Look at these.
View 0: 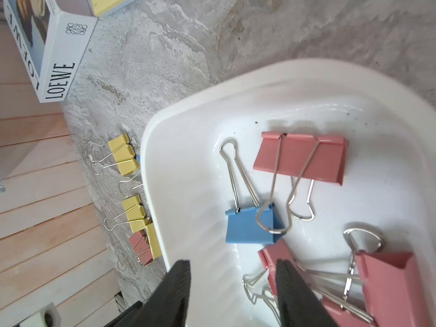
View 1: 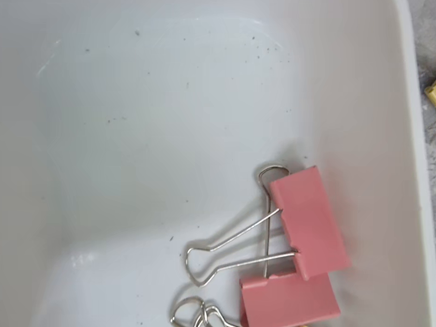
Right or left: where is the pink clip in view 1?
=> right
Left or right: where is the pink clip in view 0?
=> right
